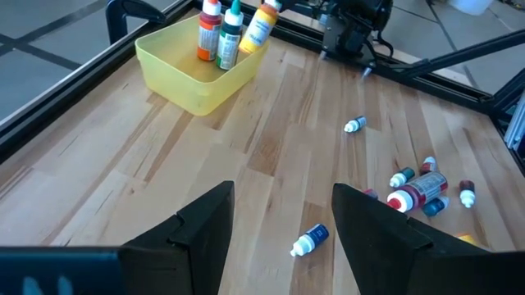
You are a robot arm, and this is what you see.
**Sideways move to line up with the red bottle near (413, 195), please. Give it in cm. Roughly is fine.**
right by 18 cm

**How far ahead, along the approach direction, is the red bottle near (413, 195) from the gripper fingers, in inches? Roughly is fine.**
roughly 8 in

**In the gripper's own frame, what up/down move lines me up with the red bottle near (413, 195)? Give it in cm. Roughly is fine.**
down by 12 cm

